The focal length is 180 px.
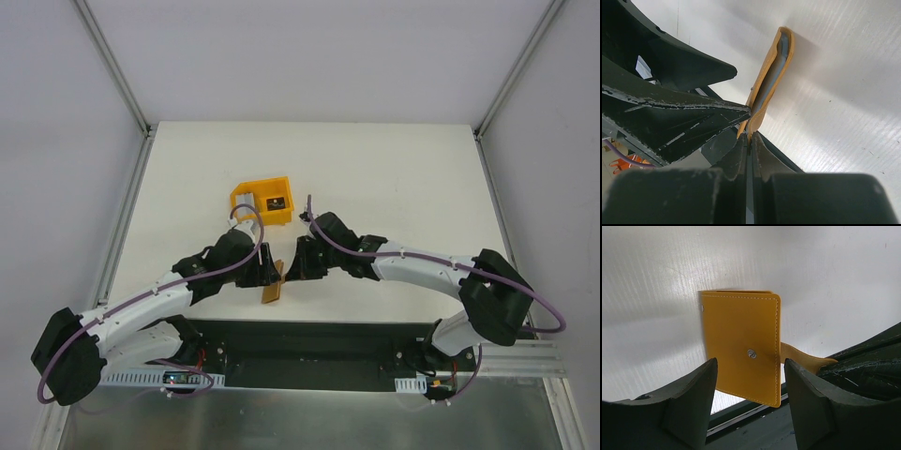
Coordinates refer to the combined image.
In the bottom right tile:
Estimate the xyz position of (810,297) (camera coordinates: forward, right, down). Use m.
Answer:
(0.242, 0.079, -0.058)

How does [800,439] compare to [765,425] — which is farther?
[765,425]

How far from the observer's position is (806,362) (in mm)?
148

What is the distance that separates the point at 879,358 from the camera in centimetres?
11.6

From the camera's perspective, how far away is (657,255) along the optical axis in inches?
5.93

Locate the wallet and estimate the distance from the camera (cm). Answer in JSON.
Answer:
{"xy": [742, 347], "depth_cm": 16.9}

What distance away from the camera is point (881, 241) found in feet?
0.904

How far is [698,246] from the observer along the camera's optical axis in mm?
162

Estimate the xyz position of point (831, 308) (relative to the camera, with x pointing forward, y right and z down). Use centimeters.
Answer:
(26.7, 11.8, -4.8)

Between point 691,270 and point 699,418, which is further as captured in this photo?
point 691,270

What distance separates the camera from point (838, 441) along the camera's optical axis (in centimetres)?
6.0

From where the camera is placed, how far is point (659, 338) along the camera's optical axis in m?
0.171

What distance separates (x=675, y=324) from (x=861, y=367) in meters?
0.159

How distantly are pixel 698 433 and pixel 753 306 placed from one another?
10.0cm

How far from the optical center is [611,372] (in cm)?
16.1

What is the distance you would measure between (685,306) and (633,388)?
0.303 ft

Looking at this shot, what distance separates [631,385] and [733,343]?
4.12 inches

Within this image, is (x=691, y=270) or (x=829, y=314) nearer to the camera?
(x=691, y=270)
